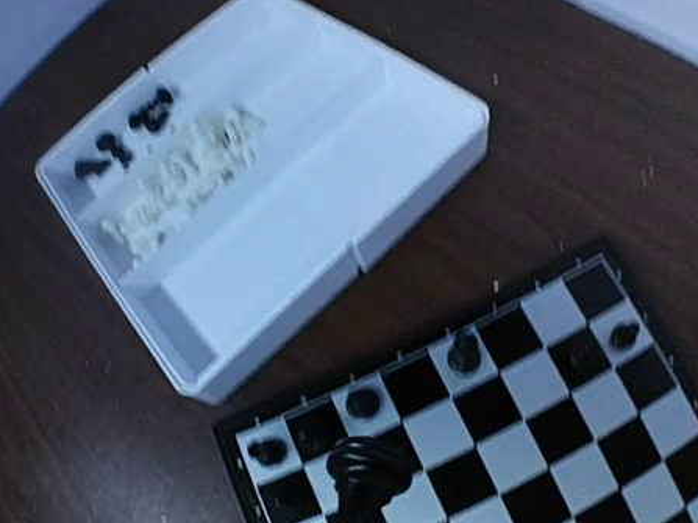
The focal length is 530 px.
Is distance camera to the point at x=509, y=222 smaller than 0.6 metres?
Yes
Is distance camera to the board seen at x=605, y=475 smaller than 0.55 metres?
Yes
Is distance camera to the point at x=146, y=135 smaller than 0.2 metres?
No
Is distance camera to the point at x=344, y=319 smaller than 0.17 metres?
No
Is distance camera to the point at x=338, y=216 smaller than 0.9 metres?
Yes
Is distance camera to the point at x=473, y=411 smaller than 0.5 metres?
Yes
